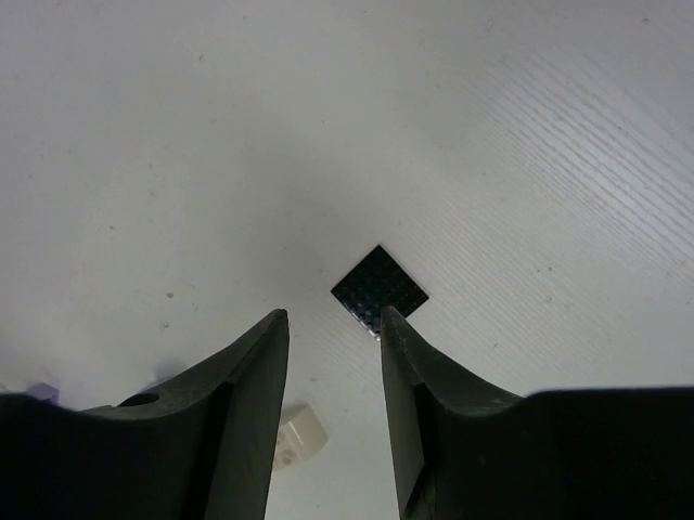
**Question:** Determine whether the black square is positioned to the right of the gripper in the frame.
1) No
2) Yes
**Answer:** 2

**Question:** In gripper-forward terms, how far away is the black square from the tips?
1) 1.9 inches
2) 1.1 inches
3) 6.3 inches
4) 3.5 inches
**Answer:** 4

